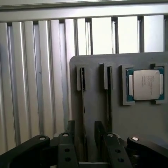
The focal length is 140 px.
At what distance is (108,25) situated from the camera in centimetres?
21.5

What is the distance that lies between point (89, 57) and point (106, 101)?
7.1cm

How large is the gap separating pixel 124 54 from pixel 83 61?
0.204 ft

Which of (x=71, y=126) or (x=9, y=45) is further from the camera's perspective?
(x=9, y=45)

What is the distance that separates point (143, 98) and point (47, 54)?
0.156 meters

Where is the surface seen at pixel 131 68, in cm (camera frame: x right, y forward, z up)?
(6.7, 20.1, 2.3)

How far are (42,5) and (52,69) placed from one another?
0.100 meters

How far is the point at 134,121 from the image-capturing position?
216 mm

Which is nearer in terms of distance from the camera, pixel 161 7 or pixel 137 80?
pixel 137 80

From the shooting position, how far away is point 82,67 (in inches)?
7.26

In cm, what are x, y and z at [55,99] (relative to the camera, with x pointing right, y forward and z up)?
(-4.5, 21.5, -2.4)

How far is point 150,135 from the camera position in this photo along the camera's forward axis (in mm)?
219

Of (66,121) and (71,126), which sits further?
(66,121)

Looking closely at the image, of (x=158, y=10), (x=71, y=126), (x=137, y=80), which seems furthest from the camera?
(x=158, y=10)

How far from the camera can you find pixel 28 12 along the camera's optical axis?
207 mm

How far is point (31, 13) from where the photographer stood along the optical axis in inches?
8.15

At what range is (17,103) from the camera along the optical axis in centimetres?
21.3

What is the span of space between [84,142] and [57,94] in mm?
85

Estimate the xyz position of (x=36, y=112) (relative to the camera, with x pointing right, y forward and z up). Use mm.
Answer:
(-75, 214, -45)

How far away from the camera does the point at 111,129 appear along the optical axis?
0.199 m

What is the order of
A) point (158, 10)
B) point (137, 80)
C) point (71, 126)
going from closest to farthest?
1. point (71, 126)
2. point (137, 80)
3. point (158, 10)

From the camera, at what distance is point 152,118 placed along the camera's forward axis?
217 millimetres

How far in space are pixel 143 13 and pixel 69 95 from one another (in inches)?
6.66
